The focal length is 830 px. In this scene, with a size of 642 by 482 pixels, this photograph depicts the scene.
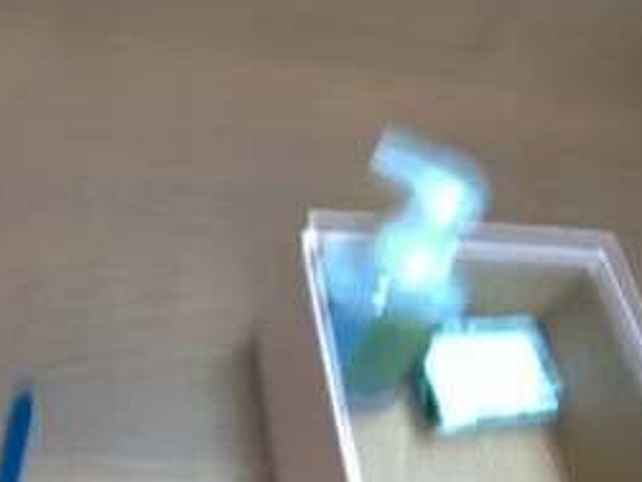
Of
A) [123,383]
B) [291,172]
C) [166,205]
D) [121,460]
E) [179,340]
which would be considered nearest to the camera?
[121,460]

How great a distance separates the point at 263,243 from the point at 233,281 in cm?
4.1

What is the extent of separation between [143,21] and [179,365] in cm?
31.2

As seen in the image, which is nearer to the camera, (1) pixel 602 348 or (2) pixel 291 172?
(1) pixel 602 348

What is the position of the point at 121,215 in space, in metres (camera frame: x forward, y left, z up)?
(0.535, 0.131, 0.016)

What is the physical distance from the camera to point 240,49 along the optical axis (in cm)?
68.2

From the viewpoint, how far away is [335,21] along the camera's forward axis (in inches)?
27.25

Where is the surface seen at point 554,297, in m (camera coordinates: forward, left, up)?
(0.521, -0.141, -0.035)

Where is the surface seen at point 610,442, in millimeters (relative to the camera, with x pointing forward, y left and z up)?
(475, -161, -114)

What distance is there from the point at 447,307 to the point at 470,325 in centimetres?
10.5

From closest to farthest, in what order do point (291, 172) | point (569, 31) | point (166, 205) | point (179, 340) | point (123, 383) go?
1. point (123, 383)
2. point (179, 340)
3. point (166, 205)
4. point (291, 172)
5. point (569, 31)

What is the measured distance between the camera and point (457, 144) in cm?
68.8

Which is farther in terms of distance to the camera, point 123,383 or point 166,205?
point 166,205

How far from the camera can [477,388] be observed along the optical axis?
1.633 ft

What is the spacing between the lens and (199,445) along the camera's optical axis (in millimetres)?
448

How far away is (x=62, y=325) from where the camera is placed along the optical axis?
46.9cm

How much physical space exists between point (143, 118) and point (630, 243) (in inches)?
15.20

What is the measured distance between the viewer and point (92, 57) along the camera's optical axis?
0.622 meters

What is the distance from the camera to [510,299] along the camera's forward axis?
0.515 m

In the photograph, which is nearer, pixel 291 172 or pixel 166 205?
pixel 166 205

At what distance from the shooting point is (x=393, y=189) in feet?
2.064

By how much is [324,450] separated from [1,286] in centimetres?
22.3

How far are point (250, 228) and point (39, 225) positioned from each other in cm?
13.9
